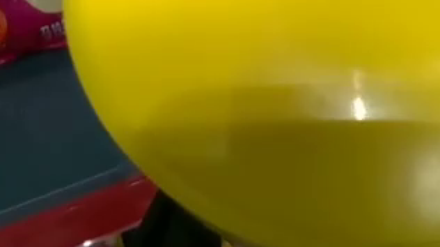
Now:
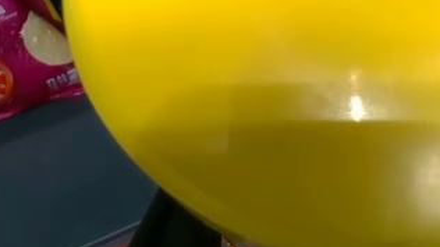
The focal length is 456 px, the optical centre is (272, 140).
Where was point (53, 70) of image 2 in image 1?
[48, 17]
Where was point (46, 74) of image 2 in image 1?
[41, 21]
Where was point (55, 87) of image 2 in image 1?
[49, 35]
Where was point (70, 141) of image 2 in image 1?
[62, 88]
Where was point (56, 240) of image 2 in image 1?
[44, 178]
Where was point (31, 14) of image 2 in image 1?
out of view
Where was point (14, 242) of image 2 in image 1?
[2, 178]
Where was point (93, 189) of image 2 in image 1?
[83, 132]
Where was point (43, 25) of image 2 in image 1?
out of view
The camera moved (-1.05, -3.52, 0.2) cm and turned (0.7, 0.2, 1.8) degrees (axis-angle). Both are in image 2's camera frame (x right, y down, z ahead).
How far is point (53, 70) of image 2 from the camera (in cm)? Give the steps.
In image 1: (48, 17)
Lens distortion: small
With the camera's turn undone = (48, 17) rotated by (-0.7, -0.2, -1.8) degrees = (43, 30)
Disparity in y = 30 - 70 = -40 px
Pixels from centre = 30 - 140 = -110 px
Depth = (focal length * move down - pixels from centre * move ahead) / disparity = (456 * (-3.52) - (-110) * 0.2) / (-40) = (-1605.12 - (-22)) / (-40) = -1583.12 / (-40) = 39.6 cm
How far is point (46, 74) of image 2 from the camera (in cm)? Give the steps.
In image 1: (41, 21)
Lens distortion: small
With the camera's turn undone = (41, 21) rotated by (-0.7, -0.2, -1.8) degrees = (36, 34)
Disparity in y = 34 - 74 = -40 px
Pixels from centre = 34 - 140 = -106 px
Depth = (focal length * move down - pixels from centre * move ahead) / disparity = (456 * (-3.52) - (-106) * 0.2) / (-40) = (-1605.12 - (-21.2)) / (-40) = -1583.92 / (-40) = 39.6 cm
